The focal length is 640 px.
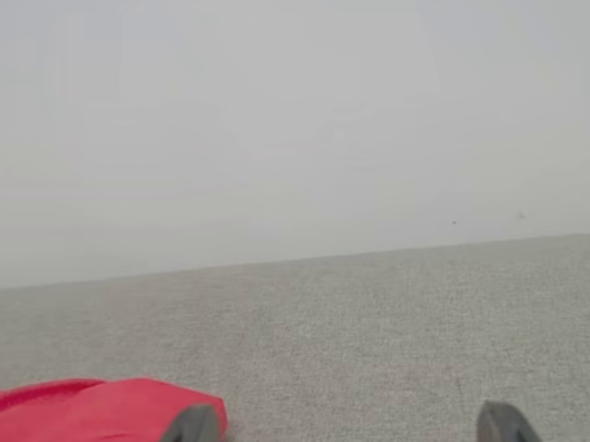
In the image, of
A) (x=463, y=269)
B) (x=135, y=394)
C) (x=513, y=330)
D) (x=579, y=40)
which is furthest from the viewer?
(x=579, y=40)

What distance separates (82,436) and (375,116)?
0.46 m

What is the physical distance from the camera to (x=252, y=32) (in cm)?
62.5

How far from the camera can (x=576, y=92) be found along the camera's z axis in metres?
0.60

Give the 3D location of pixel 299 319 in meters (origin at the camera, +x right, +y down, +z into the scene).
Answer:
(0.002, 0.060, 0.391)

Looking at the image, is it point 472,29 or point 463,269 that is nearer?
point 463,269

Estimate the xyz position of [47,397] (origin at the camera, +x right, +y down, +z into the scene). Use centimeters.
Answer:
(-10.9, 7.7, 27.8)

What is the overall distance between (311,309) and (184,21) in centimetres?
34.1

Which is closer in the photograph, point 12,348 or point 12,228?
point 12,348

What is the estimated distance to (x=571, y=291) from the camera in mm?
374

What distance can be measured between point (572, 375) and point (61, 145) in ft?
1.80

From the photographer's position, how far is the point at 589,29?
1.927 ft

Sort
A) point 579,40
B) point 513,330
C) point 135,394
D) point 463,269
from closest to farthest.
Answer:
point 135,394, point 513,330, point 463,269, point 579,40

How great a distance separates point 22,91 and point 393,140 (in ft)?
1.17

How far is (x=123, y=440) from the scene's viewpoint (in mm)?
234

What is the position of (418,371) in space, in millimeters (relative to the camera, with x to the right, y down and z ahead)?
(63, 75, 317)

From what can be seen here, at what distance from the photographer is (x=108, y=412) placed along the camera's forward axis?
24.9 centimetres

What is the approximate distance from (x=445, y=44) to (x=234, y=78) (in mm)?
193

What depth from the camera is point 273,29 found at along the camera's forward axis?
0.62 meters

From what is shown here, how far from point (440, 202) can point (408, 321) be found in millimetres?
305

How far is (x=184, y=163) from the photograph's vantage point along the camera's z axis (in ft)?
2.20

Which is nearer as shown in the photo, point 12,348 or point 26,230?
point 12,348

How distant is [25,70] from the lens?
0.66m
